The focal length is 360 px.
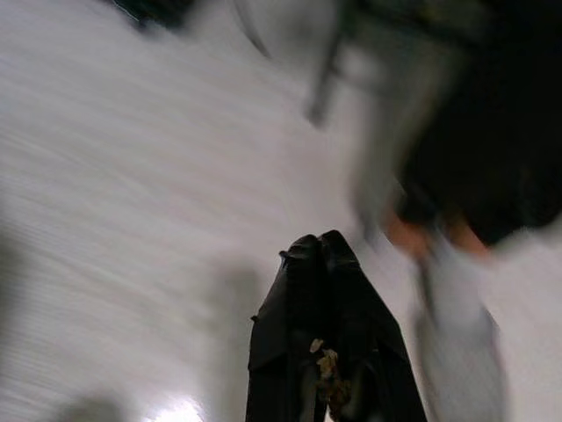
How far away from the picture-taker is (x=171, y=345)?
41.6 centimetres

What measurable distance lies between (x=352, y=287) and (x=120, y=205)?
456mm

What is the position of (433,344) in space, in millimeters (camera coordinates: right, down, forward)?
(190, 173, 450)

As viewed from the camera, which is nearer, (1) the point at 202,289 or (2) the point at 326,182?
(1) the point at 202,289

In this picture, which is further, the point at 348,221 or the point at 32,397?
the point at 348,221

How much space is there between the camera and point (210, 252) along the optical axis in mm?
471

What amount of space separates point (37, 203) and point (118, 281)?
0.481 feet

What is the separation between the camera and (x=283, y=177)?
544 mm

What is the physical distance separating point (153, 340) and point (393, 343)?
407 millimetres

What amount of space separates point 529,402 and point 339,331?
0.604 m

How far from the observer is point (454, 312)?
1.530 feet

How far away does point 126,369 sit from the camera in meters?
0.396

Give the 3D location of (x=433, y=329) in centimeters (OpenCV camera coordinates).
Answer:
(19.4, 15.7, 45.9)

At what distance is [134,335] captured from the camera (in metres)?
0.412

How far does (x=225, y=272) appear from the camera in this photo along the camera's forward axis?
46.4cm

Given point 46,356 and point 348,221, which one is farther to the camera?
point 348,221

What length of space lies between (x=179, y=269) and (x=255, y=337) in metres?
0.404

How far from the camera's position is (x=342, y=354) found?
0.065m

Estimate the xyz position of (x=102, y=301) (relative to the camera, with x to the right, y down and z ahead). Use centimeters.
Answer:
(-21.0, 11.2, 41.8)

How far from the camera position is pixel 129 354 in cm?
40.3

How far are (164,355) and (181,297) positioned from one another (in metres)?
0.067
